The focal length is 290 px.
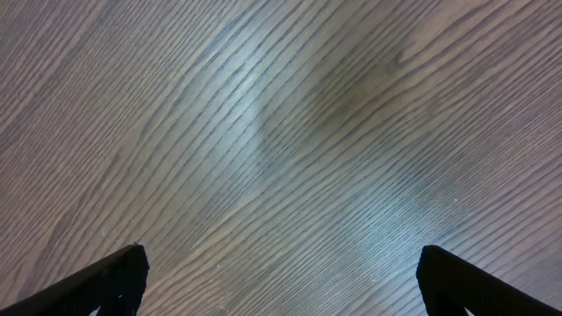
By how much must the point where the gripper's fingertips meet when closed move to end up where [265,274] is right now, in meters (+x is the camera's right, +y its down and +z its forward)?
(-0.013, 0.090, 0.208)

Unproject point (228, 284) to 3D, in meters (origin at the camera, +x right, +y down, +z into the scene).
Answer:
(-0.054, 0.140, 0.310)

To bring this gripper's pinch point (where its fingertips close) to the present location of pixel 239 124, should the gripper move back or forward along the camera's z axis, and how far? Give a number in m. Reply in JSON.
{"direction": "forward", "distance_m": 0.166}

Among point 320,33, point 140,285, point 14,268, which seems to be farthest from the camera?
point 14,268

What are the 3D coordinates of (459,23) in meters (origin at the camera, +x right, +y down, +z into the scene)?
(0.147, -0.108, 0.228)

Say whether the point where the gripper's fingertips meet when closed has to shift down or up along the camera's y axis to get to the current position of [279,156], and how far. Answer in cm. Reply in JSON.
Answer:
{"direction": "up", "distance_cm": 3.5}

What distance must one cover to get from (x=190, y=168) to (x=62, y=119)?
5.13 inches

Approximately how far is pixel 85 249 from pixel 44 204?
6.4 cm

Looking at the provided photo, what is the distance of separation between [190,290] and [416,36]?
1.104 feet

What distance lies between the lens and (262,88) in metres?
0.251

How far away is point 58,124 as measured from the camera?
27.3 cm

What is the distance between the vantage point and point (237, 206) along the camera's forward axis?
0.284 meters

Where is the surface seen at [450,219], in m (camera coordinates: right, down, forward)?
(0.167, 0.061, 0.274)

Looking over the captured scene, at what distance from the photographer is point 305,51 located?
241 millimetres

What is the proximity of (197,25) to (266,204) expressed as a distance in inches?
6.86

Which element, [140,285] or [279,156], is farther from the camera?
[279,156]

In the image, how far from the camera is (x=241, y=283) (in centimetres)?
30.8

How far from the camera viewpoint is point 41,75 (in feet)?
0.856

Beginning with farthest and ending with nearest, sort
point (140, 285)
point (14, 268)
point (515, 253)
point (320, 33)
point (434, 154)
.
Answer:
point (14, 268)
point (515, 253)
point (434, 154)
point (320, 33)
point (140, 285)

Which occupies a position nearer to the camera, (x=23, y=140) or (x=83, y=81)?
(x=83, y=81)

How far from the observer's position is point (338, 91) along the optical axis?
24.9cm

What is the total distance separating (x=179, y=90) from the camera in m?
0.257

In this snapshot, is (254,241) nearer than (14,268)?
Yes

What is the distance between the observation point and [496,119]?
0.809ft

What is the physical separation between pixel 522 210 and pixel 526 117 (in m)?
0.089

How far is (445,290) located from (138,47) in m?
0.275

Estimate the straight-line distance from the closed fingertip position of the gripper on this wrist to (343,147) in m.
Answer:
0.182
